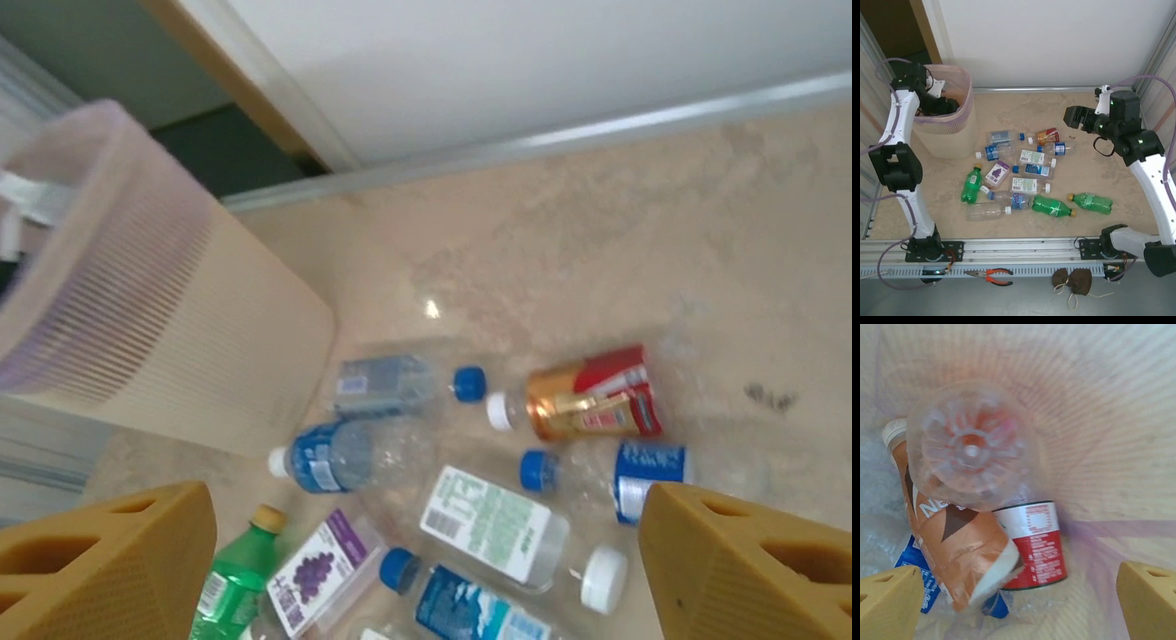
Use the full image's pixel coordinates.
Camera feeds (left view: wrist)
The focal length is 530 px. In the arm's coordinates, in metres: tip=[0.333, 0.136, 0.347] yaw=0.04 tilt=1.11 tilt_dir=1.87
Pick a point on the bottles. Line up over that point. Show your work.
Bottles: pixel (493, 514)
Where the gripper would land: (663, 615)
Error right in the image ≈ -0.098 m
Error up in the image ≈ 0.066 m
Image right, in the arm's axes = (cos(yaw), sin(yaw)) = (cos(0.04), sin(0.04)) = (0.999, 0.040)
Image up, in the arm's axes = (-sin(yaw), cos(yaw)) = (-0.040, 0.999)
Move = error right · image right + error up · image up = -0.098 · (0.999, 0.040) + 0.066 · (-0.040, 0.999) = (-0.101, 0.062) m
Goal = tip + move = (0.333, 0.136) + (-0.101, 0.062) = (0.232, 0.198) m
Length of the move = √((-0.101)² + 0.062²) = 0.119 m
Already lined up (within 0.02 m)? 0.119 ≥ 0.02, so no
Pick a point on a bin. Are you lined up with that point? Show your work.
Bin: pixel (147, 334)
Where the gripper would land: (663, 615)
Error right in the image ≈ -0.312 m
Error up in the image ≈ 0.188 m
Image right, in the arm's axes = (cos(yaw), sin(yaw)) = (cos(0.04), sin(0.04)) = (0.999, 0.040)
Image up, in the arm's axes = (-sin(yaw), cos(yaw)) = (-0.040, 0.999)
Move = error right · image right + error up · image up = -0.312 · (0.999, 0.040) + 0.188 · (-0.040, 0.999) = (-0.319, 0.175) m
Goal = tip + move = (0.333, 0.136) + (-0.319, 0.175) = (0.014, 0.311) m
Length of the move = √((-0.319)² + 0.175²) = 0.364 m
Lined up (within 0.02 m)? 0.364 ≥ 0.02, so no
